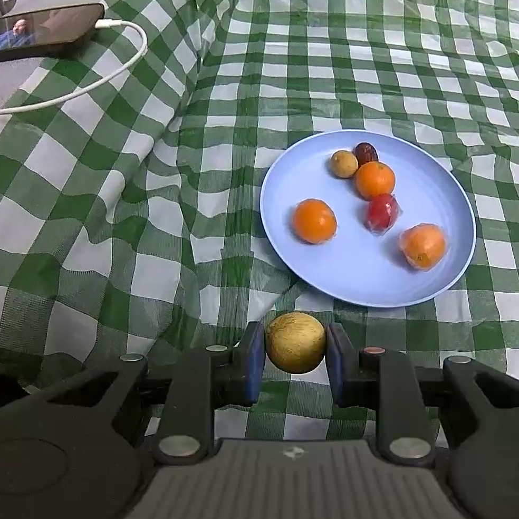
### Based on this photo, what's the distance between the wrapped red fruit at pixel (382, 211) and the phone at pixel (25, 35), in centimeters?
35.9 centimeters

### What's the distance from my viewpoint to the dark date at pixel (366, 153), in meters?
0.387 meters

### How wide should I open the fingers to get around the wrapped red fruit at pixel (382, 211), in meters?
0.030 meters

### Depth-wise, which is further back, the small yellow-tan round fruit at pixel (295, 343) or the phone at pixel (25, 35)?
The phone

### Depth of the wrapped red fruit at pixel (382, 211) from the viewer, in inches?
13.3 inches

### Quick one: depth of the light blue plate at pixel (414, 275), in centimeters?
33.1 centimeters

